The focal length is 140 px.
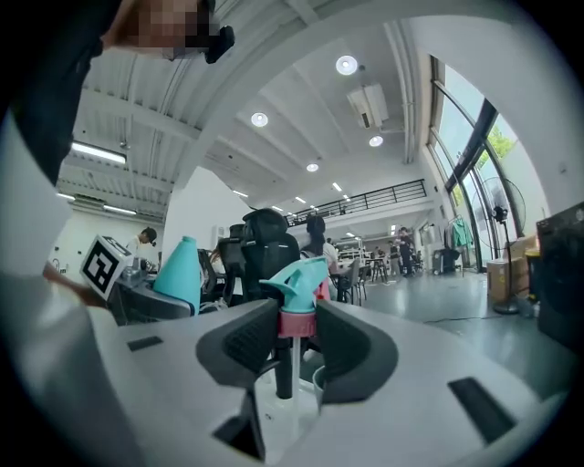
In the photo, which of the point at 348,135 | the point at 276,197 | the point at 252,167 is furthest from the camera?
the point at 276,197

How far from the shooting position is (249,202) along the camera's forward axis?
808.3 cm

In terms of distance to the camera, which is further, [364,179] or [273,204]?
[273,204]

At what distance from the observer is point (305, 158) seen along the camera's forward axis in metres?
6.031

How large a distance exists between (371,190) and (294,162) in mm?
3824

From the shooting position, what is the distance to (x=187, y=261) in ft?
0.602

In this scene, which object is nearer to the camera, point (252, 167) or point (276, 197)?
point (252, 167)

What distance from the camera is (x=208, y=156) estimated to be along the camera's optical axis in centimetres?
508.9

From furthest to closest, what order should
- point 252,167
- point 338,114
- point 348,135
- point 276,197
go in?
point 276,197, point 252,167, point 348,135, point 338,114

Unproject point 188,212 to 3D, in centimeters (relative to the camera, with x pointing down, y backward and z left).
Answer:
(-47.2, -274.5, 256.4)

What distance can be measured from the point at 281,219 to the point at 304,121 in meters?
5.322

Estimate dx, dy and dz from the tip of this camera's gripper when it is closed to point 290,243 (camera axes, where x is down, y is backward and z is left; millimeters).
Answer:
(1, -564, 25)

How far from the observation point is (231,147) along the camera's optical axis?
497.4cm

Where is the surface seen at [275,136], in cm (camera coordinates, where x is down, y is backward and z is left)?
(-388.8, -484.3, 88.4)

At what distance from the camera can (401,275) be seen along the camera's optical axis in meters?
3.999

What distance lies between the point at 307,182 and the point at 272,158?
2.117 m

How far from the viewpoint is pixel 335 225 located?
20.202 ft

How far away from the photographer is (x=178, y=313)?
137 mm

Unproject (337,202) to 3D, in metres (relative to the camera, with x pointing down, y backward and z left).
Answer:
(-1.447, -6.407, -1.927)

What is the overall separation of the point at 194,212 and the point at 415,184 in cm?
750.1

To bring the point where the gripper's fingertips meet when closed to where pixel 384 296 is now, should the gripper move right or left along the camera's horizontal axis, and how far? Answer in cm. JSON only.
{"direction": "right", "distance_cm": 176.4}

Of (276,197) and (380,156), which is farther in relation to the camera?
(276,197)

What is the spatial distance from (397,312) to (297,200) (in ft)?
22.379

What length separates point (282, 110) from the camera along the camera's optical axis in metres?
3.761

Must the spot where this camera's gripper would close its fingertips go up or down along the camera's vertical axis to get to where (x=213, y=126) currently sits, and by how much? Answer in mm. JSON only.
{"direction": "up", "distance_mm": 1369}

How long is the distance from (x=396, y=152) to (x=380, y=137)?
152.4 cm

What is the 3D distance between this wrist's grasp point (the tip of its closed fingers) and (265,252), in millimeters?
634
